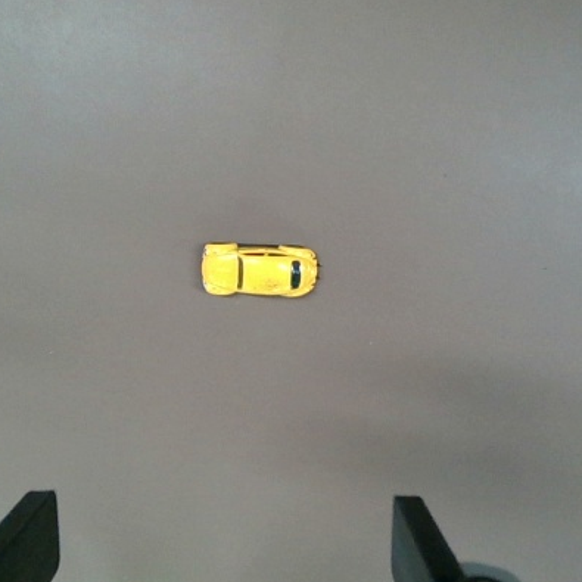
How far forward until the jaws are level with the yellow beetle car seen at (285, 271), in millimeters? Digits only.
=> 351
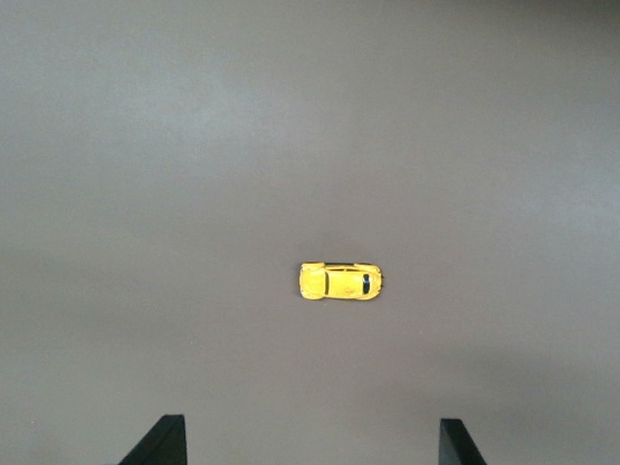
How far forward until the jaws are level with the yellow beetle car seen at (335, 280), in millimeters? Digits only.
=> 384
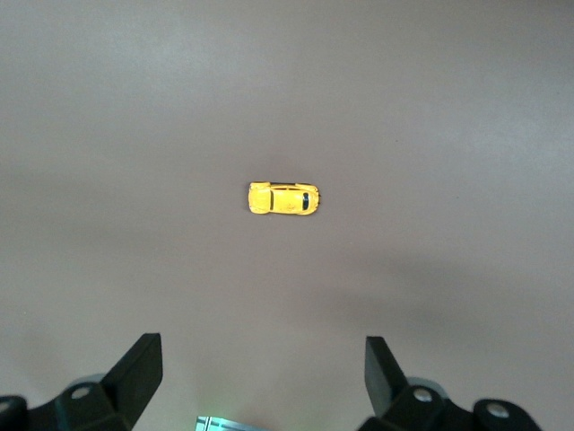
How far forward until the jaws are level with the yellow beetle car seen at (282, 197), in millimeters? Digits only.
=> 351
